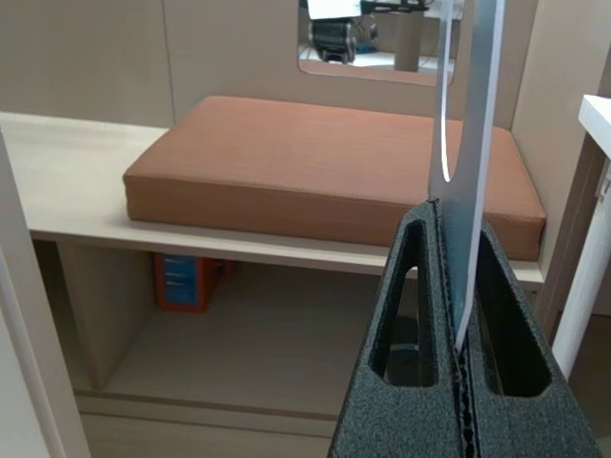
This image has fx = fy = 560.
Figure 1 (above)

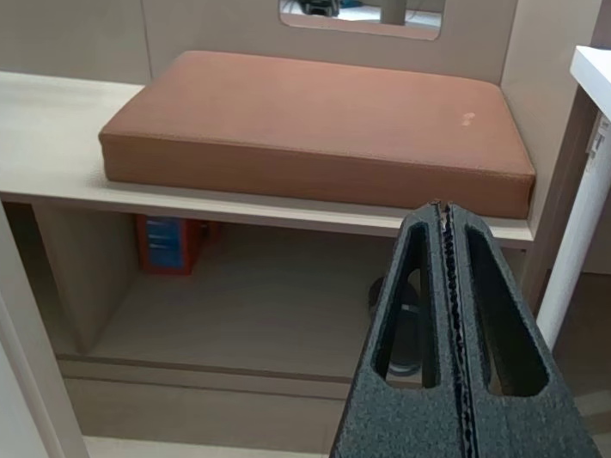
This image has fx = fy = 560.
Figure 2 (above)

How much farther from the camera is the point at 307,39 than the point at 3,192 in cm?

28.0 cm

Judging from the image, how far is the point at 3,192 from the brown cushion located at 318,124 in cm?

49.0 cm

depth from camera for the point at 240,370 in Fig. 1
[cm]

114.8 cm

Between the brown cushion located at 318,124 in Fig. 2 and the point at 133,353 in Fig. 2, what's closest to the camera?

the brown cushion located at 318,124 in Fig. 2

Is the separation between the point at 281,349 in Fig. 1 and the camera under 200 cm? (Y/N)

Y

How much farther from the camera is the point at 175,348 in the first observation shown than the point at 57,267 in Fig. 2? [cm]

21.6 cm

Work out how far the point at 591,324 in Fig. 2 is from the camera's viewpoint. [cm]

122.8 cm

